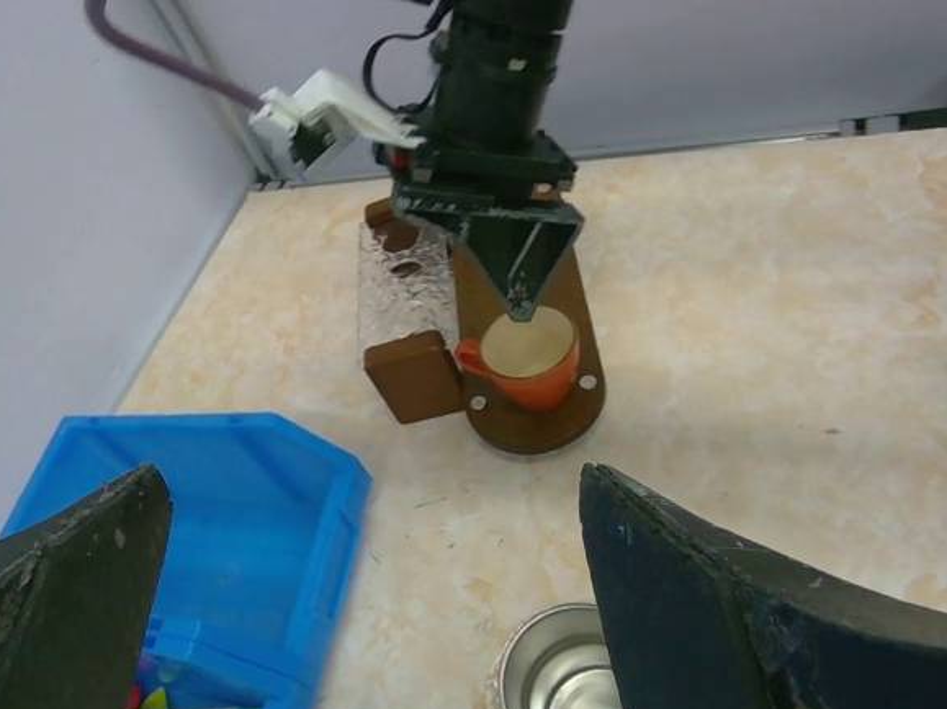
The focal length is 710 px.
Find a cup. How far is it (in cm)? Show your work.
Position in the image: (522, 355)
Edge pixels: (490, 325), (573, 381)
Apparent span = sqrt((573 - 490)^2 + (381 - 325)^2) = 100 px
Physical span ≈ 6.6 cm
Depth = focal length * physical span / apparent span = 710 * 6.6 / 100 = 46.9 cm
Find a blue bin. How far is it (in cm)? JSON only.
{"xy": [267, 486], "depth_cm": 54.1}
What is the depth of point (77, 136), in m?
0.706
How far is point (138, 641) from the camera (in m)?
0.130
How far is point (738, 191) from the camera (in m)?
0.574
